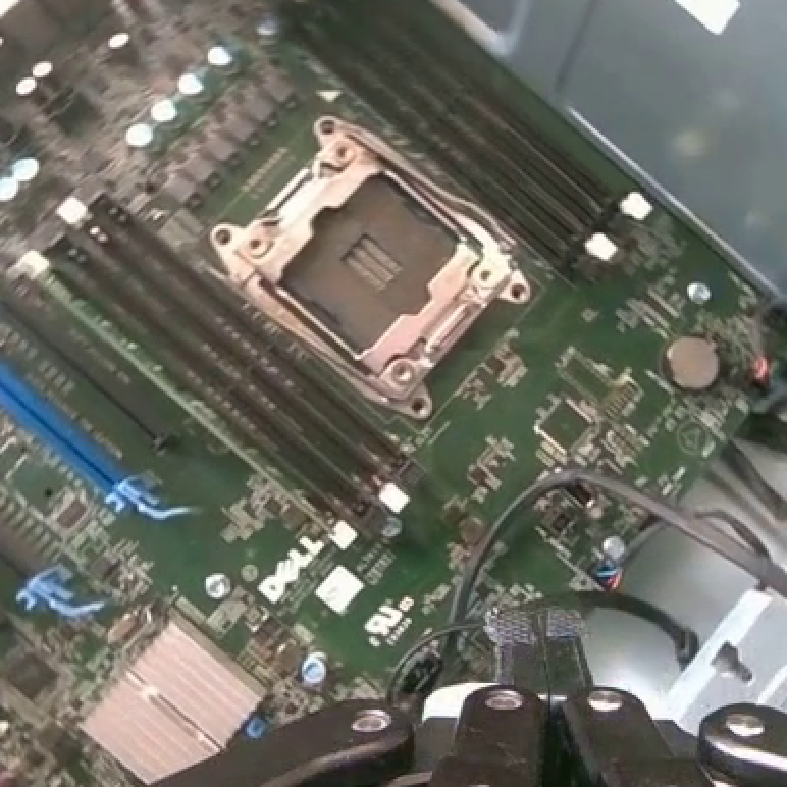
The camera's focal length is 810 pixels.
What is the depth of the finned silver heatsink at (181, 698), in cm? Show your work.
Real span ~ 4.6 cm
Opposite edges: (122, 765), (221, 654)
Apparent span = sqrt((221 - 122)**2 + (765 - 654)**2) = 149 px
Distance = focal length * real span / apparent span = 810 * 4.6 / 149 = 25.0 cm
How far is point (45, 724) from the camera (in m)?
0.266
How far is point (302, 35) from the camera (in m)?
0.301
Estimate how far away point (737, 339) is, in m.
0.306
